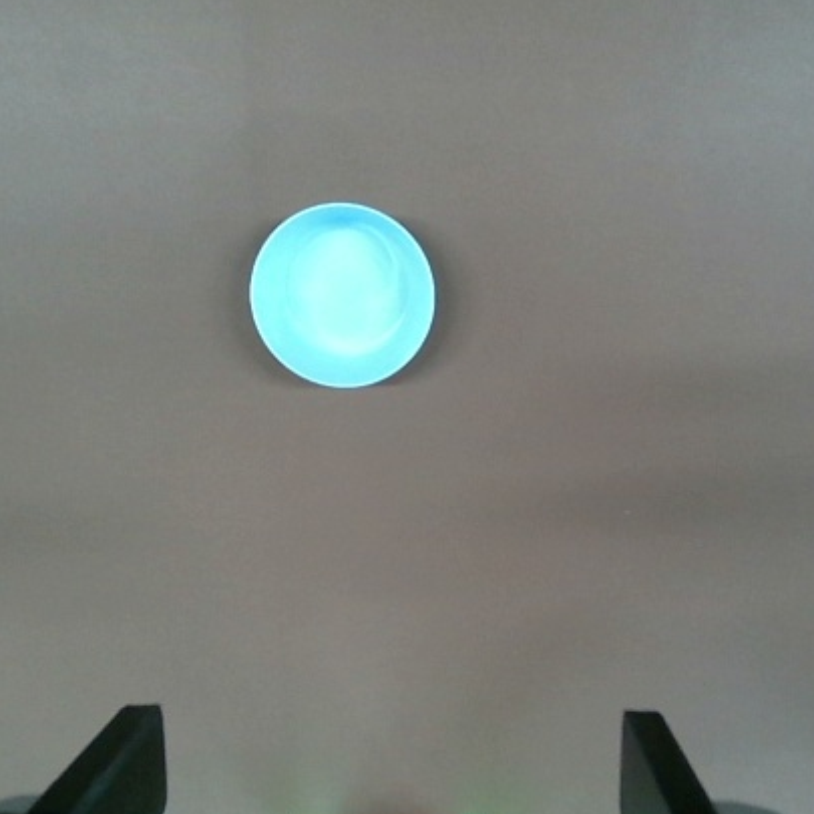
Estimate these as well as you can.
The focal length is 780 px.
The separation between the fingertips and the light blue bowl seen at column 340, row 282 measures 42.4 cm.
